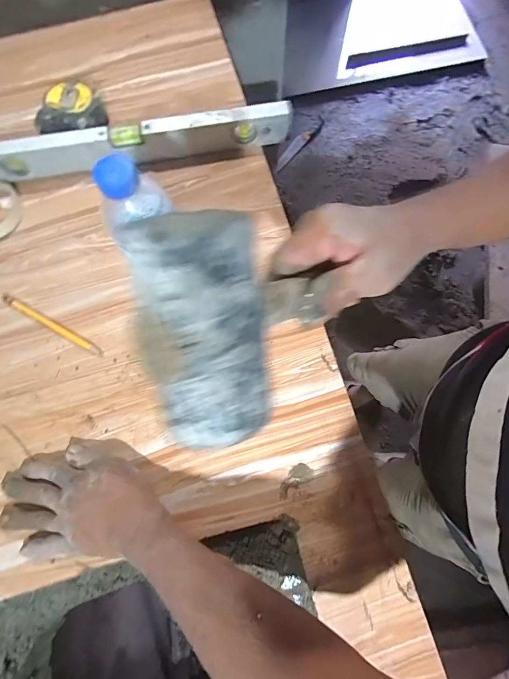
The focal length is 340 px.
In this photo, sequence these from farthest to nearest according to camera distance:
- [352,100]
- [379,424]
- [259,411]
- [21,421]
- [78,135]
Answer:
1. [352,100]
2. [379,424]
3. [78,135]
4. [21,421]
5. [259,411]

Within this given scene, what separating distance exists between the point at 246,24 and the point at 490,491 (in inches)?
35.95

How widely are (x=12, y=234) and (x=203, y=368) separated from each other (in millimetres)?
497

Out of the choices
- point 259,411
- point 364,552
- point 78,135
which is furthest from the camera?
point 78,135

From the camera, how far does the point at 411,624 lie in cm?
36.1

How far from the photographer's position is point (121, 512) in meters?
0.346

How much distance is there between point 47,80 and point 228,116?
342 mm

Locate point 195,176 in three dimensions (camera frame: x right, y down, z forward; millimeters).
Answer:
(-88, -242, 509)

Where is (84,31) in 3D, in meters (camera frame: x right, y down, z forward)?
(-0.300, -0.543, 0.605)

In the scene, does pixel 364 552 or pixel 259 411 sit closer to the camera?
pixel 259 411

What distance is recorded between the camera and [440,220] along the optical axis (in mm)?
260

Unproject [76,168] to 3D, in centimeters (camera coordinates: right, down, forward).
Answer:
(-26.1, -25.1, 50.1)

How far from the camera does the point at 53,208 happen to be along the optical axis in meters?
0.503

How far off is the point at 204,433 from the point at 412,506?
0.653 metres

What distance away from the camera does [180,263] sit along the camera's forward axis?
0.142 metres

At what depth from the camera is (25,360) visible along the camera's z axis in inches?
17.53

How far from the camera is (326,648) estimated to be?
0.250 meters

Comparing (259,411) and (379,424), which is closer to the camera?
(259,411)

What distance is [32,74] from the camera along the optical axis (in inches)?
22.58

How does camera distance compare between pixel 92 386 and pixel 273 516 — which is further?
pixel 92 386

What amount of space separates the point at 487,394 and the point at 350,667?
232mm

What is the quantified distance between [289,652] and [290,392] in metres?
0.240

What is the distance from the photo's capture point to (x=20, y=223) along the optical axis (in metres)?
0.498
